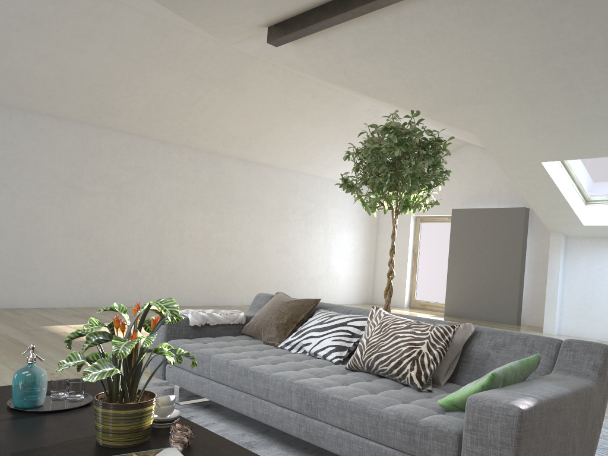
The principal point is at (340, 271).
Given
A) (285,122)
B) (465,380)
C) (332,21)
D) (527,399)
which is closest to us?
(527,399)

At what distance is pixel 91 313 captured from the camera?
24.4 feet

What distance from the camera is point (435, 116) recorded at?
686 centimetres

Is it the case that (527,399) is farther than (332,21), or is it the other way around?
(332,21)

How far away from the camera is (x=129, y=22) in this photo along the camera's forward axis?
20.3 feet

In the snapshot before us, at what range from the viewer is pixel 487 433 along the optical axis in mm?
1754

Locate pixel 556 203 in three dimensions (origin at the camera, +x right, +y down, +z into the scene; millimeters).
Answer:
(3260, -1025, 7970)

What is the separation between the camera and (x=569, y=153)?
667 centimetres

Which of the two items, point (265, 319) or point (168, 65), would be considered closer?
point (265, 319)

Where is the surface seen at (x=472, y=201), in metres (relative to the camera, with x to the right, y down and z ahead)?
(2.79, -1.48, 11.09)

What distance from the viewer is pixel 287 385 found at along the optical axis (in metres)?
2.47

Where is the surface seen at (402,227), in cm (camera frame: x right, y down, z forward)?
(145, -105, 1236)

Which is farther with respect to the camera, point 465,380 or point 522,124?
point 522,124

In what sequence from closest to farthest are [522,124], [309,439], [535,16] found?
[309,439], [535,16], [522,124]

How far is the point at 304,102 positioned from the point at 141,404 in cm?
753

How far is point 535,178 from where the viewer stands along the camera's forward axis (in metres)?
7.48

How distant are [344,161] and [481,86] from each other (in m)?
5.13

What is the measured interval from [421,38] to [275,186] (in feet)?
17.8

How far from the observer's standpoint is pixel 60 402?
211 cm

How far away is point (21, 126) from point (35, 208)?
112cm

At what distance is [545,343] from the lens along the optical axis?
2.47 metres

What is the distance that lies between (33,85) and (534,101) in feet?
20.7

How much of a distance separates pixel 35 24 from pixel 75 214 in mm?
2777
